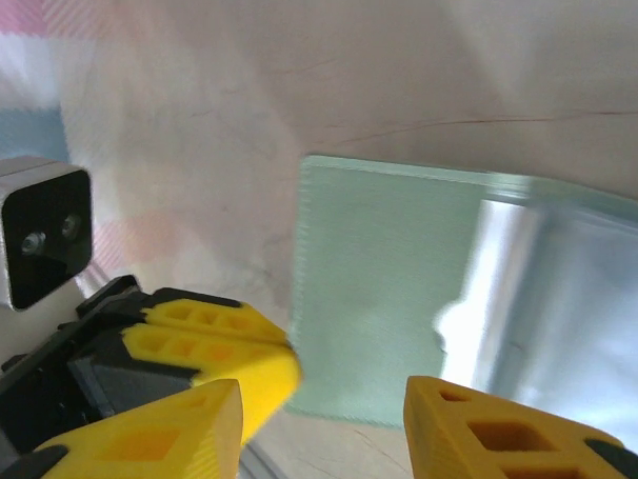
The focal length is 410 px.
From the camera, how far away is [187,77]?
0.26m

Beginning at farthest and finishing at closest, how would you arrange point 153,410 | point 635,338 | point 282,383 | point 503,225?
point 282,383 → point 503,225 → point 635,338 → point 153,410

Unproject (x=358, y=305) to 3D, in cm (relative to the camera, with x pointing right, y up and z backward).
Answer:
(1.4, -2.3, -14.4)

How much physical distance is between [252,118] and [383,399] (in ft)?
0.50

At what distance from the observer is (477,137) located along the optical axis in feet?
0.43

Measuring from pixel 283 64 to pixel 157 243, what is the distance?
23.1 centimetres

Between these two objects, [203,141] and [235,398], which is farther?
[203,141]

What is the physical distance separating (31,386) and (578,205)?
0.18 metres

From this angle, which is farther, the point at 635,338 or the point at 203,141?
the point at 203,141

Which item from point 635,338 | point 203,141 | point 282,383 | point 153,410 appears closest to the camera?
point 153,410

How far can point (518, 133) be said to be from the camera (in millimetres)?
123

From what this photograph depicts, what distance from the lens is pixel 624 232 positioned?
0.11 metres

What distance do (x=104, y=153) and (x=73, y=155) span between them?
0.431 feet

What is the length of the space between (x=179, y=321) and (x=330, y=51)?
125mm

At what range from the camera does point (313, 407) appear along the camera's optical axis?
0.16 m

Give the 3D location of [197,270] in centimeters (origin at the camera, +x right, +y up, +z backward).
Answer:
(-9.3, -2.3, -31.4)

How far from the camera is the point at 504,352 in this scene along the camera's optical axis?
0.463 ft

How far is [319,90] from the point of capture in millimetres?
178

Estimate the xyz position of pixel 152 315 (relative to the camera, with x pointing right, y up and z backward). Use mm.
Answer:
(-67, -30, -164)

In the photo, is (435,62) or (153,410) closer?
(153,410)

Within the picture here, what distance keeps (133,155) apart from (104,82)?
0.08 meters

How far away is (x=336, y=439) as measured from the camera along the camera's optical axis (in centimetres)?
23.0

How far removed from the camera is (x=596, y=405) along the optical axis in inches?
4.53
